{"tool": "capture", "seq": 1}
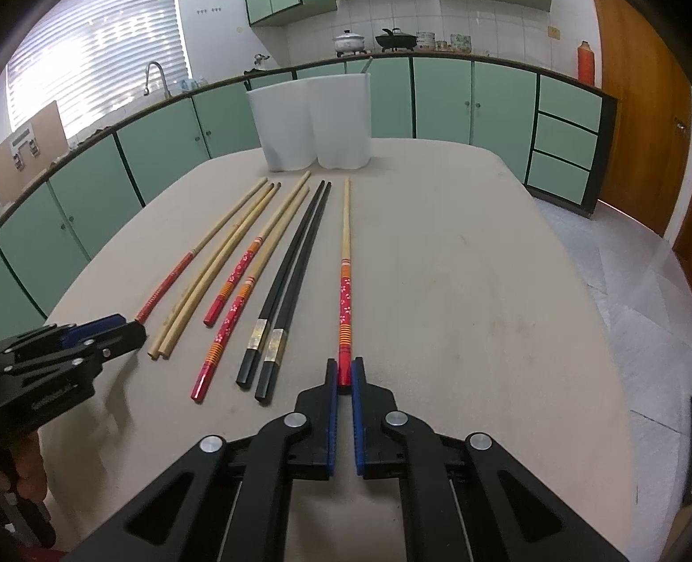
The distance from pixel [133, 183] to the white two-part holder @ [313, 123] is 138.5 centimetres.
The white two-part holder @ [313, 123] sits 29.4 centimetres from the camera.
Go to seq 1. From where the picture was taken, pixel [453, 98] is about 121.0 centimetres away.
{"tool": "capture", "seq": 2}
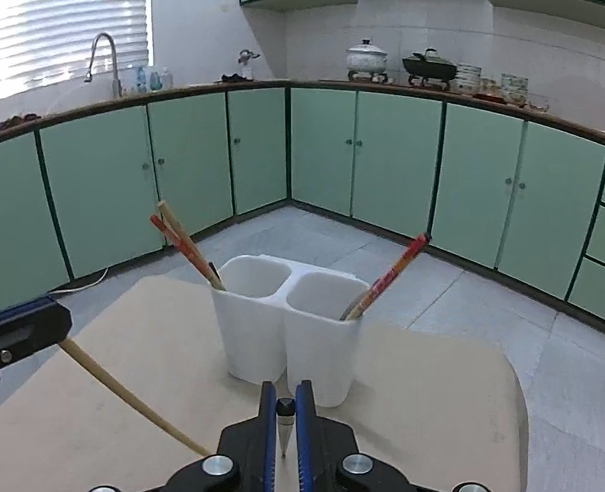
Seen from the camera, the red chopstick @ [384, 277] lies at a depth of 27.0 centimetres.
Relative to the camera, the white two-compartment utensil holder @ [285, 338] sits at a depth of 34.5 centimetres.
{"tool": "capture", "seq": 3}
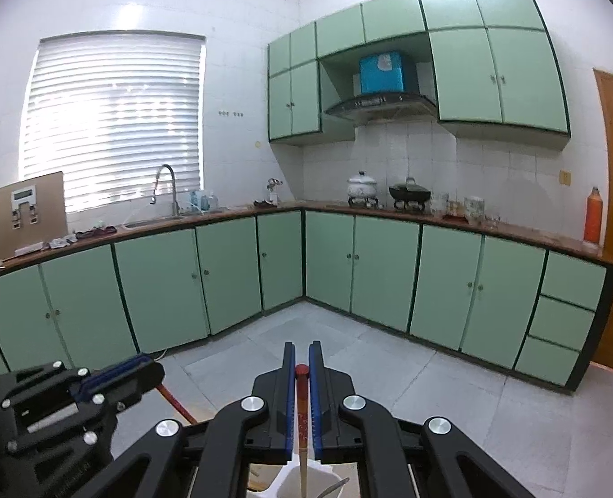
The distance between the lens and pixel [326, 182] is 261.3 centimetres.
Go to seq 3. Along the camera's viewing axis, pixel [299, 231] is 213.1 centimetres out.
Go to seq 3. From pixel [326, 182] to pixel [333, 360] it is 171.2 centimetres.
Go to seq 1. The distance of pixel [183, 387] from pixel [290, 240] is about 13.5 centimetres.
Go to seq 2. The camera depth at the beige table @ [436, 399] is 36.5 centimetres.
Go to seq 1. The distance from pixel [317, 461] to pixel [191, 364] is 11.1 centimetres.
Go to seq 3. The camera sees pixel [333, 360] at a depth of 147.2 centimetres.
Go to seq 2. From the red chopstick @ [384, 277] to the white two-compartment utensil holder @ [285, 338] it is 12.5 centimetres.
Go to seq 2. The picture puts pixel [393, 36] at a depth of 203.8 centimetres.
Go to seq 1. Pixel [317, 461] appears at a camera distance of 5.9 centimetres.
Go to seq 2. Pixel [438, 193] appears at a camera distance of 164.9 centimetres.
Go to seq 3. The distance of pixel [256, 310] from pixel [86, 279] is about 118.0 centimetres.
